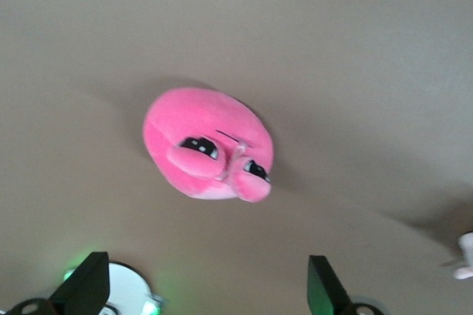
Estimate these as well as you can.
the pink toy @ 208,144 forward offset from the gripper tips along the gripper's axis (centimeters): 21.7
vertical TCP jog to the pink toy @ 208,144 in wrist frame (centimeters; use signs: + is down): -4.7
